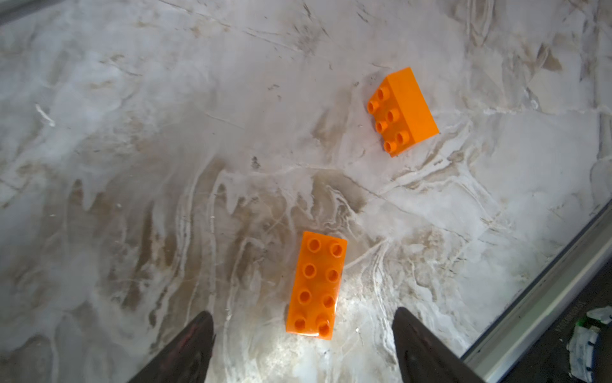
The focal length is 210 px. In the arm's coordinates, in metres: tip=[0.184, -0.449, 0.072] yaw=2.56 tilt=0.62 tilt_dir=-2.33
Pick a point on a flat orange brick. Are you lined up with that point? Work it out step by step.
Flat orange brick: pixel (316, 286)
Spot straight below the gripper: (290, 294)
Offset right in the picture ≈ 0.018 m
Offset up in the picture ≈ 0.004 m
Picture right, in the arm's axes = (cos(yaw), sin(yaw)) = (cos(2.56), sin(2.56)) = (-0.836, 0.549)
Picture up, in the arm's axes = (-sin(yaw), cos(yaw)) = (-0.549, -0.836)
Move = offset right * picture right + offset up * picture up = 0.018 * (-0.836, 0.549) + 0.004 * (-0.549, -0.836) = (-0.017, 0.007) m
Target = tip + move = (0.184, -0.449) + (-0.017, 0.007) = (0.167, -0.442) m
Distance to move = sqrt((-0.017)^2 + 0.007^2) = 0.018 m
Lined up (within 0.02 m)? 0.018 < 0.02, so yes
